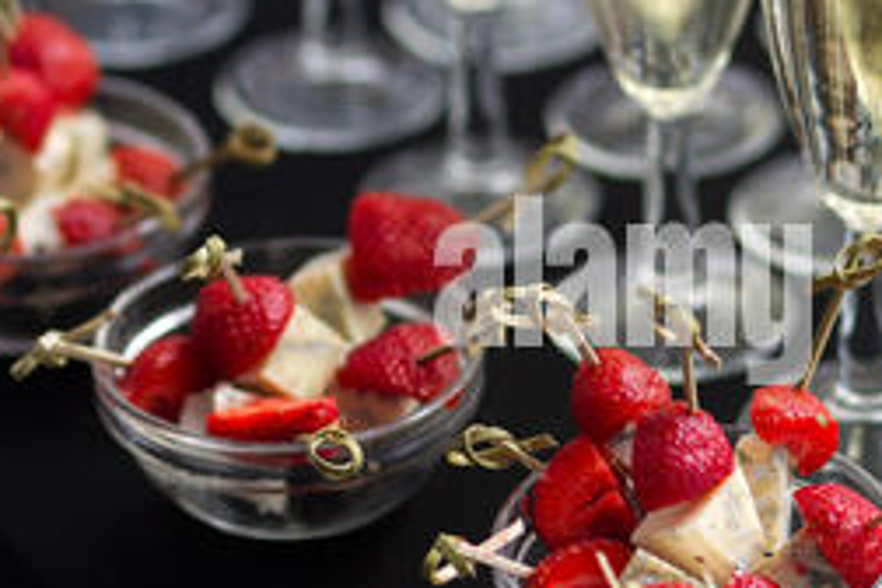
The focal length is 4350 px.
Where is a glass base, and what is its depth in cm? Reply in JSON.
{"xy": [708, 306], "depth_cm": 113.2}
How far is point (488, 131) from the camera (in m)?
1.19
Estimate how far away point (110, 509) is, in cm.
104.9
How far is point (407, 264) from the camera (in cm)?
104.1
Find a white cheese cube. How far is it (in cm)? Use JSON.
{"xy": [708, 533], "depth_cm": 94.4}
